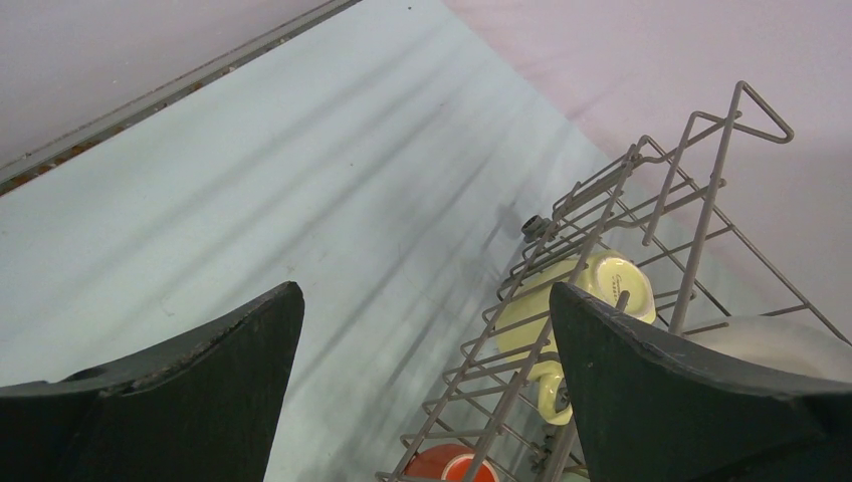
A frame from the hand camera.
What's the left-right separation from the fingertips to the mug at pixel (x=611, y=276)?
13.9 cm right

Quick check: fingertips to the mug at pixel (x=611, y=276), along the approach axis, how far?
8.7 cm

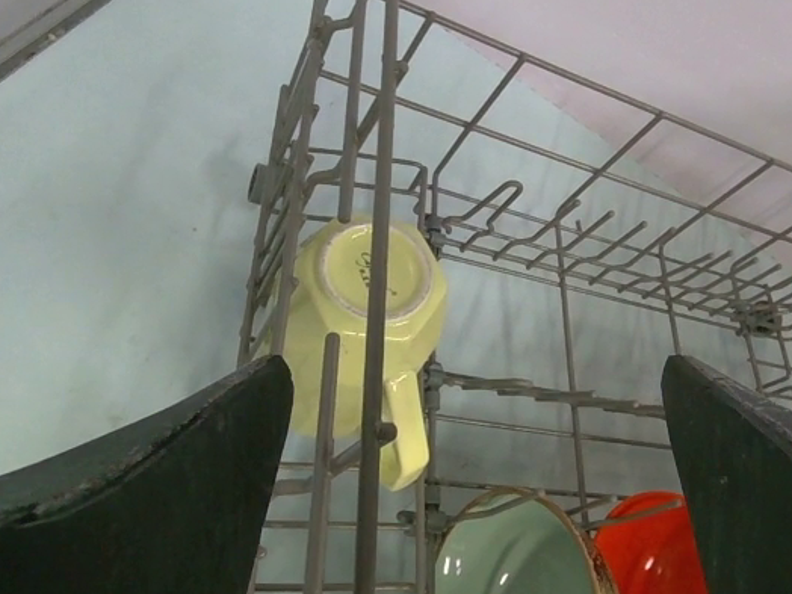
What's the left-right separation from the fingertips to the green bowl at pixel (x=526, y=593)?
2.6 cm right

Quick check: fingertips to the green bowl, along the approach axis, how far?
0.8 cm

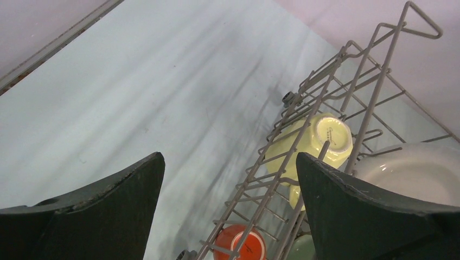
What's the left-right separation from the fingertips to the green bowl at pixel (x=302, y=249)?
11.1 cm right

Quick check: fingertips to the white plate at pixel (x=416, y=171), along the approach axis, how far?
9.1 cm

